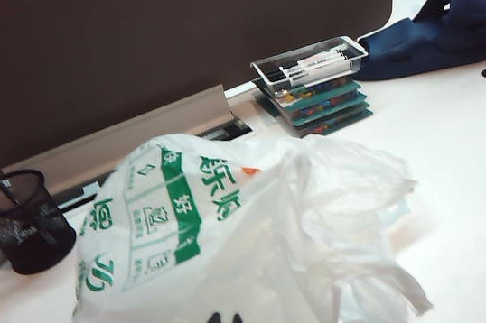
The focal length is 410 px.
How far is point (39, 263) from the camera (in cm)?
50.7
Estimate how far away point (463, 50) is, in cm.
71.9
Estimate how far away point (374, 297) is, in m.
0.354
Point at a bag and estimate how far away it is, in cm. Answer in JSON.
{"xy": [262, 229], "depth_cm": 31.6}
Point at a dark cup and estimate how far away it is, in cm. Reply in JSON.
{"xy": [32, 231], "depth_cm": 49.3}
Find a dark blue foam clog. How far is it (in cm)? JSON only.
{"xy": [453, 32], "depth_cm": 69.9}
